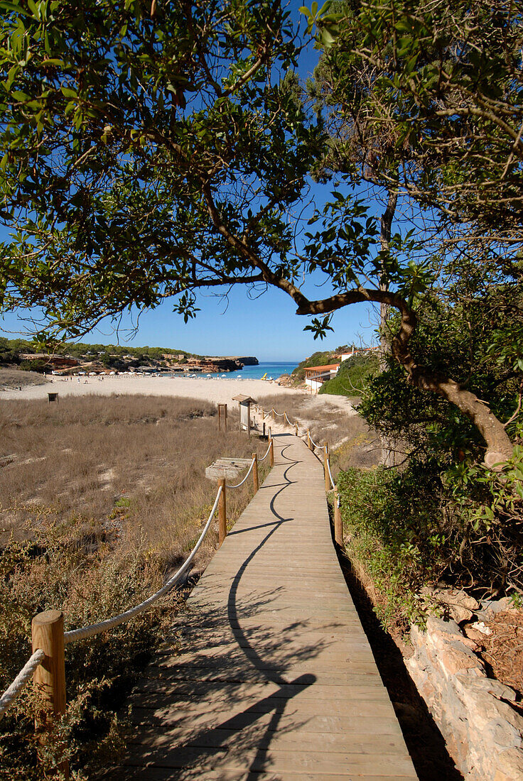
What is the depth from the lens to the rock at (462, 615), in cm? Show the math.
Edge pixels: (449, 614), (473, 614)
True size parallel to the image plane ≈ 25.2 cm
Apparent size = 473 - 449 = 24 px
Focal length ≈ 380 px
Distance from the camera = focal length * true size / apparent size = 380 * 25.2 / 24 = 399.0 cm
